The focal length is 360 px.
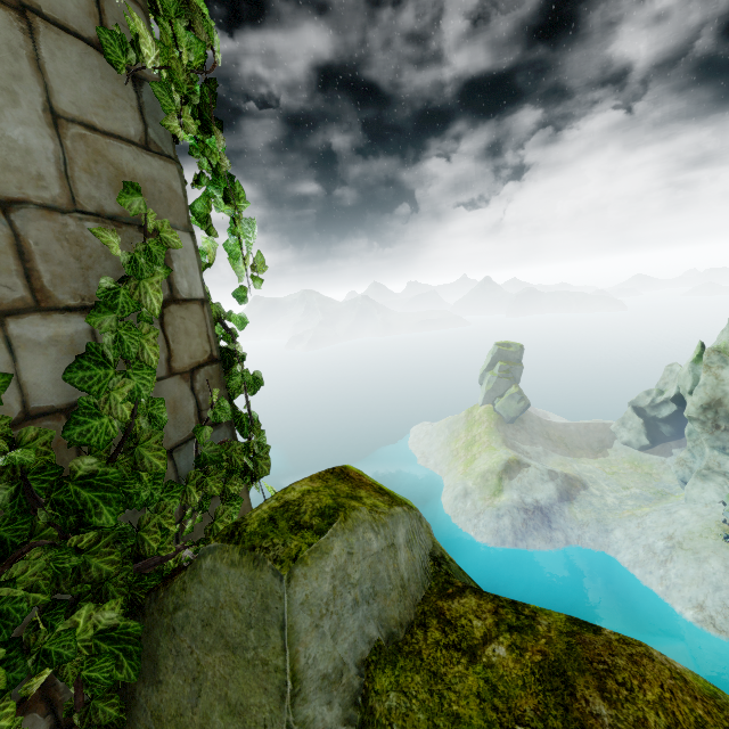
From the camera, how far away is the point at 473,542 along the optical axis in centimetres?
5934

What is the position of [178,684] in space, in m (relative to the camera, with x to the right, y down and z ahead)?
(-0.62, 1.07, 1.22)

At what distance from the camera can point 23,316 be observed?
4.10 feet

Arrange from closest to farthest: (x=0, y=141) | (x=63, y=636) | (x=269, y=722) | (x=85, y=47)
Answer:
(x=269, y=722) < (x=63, y=636) < (x=0, y=141) < (x=85, y=47)

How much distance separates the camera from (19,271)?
1248 millimetres

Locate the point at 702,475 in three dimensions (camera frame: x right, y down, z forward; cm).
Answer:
(4769, 1568, 5147)

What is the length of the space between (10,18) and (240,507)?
234 centimetres

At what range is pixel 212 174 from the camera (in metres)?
2.00

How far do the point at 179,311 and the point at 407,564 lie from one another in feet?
5.33

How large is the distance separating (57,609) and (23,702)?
0.94 ft

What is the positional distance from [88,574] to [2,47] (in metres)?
1.82

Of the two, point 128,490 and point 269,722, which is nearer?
point 269,722

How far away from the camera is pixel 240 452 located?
6.59 ft

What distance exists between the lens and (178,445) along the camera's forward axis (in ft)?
6.00

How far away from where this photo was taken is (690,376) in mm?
58406

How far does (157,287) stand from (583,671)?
2.10 meters

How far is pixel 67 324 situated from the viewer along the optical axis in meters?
1.38

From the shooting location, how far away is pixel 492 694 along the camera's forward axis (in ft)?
3.76

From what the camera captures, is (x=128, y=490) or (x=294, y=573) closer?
(x=294, y=573)

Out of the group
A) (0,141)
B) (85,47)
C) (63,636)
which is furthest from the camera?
(85,47)

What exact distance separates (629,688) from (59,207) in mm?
2540

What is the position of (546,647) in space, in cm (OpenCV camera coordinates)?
(64, 99, 128)

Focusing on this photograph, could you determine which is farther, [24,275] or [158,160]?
[158,160]
